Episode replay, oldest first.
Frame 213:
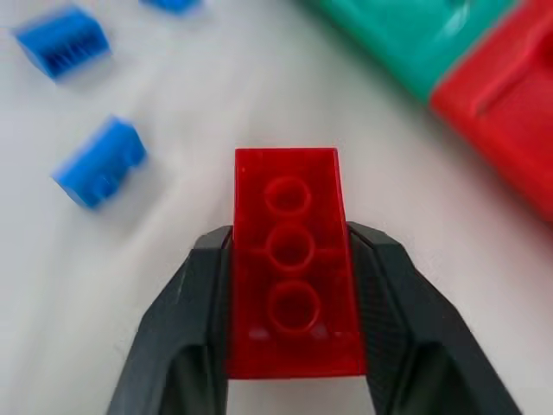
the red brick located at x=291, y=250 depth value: 3 inches.
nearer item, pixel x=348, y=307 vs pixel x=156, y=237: Pixel x=348, y=307.
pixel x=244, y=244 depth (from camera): 3 inches.
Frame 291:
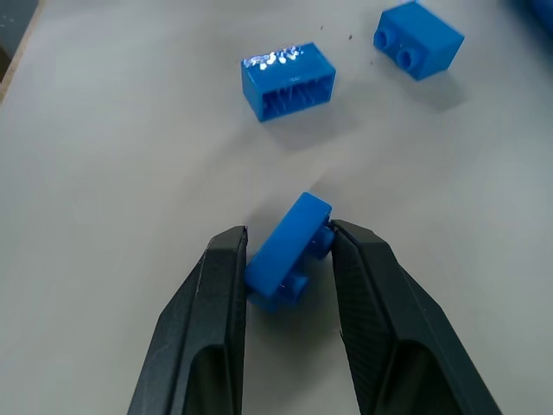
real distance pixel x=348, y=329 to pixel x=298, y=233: 1 inch.
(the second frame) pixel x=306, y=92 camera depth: 5 inches.
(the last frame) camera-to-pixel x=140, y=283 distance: 4 inches.
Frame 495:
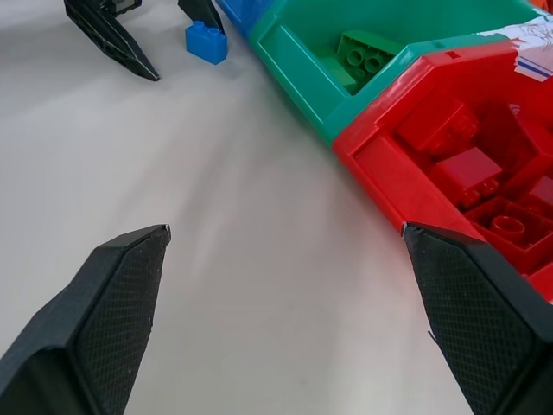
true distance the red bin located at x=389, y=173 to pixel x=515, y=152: 3 inches.
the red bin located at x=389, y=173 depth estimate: 7 inches.
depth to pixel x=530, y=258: 6 inches.
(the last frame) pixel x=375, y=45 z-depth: 10 inches.
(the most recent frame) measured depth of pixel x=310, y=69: 8 inches.
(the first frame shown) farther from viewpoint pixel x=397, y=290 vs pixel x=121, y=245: Pixel x=121, y=245.
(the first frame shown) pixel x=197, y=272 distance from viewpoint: 3 inches.
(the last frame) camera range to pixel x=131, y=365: 3 inches.
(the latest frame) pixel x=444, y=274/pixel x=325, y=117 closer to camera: Pixel x=444, y=274.
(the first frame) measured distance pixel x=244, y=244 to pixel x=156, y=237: 2 inches.
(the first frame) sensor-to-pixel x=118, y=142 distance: 5 inches.
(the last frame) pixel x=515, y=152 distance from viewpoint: 7 inches.
